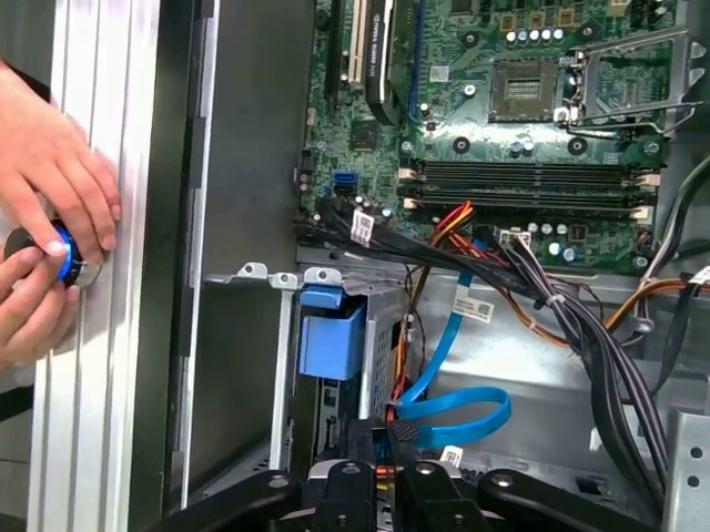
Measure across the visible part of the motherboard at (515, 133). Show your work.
Physical size: about 24.4 cm
Endpoints: (306, 129), (667, 137)
Size in the image = sqrt((667 - 306)^2 + (137 - 129)^2) = 361 px
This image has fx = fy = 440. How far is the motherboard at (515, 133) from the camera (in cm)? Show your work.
Distance = focal length * physical size / size in the image = 440 * 24.4 / 361 = 29.7 cm
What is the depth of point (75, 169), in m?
0.39
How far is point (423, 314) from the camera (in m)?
0.33
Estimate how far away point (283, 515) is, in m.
0.10
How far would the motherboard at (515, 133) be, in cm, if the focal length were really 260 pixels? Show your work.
Distance = focal length * physical size / size in the image = 260 * 24.4 / 361 = 17.6 cm
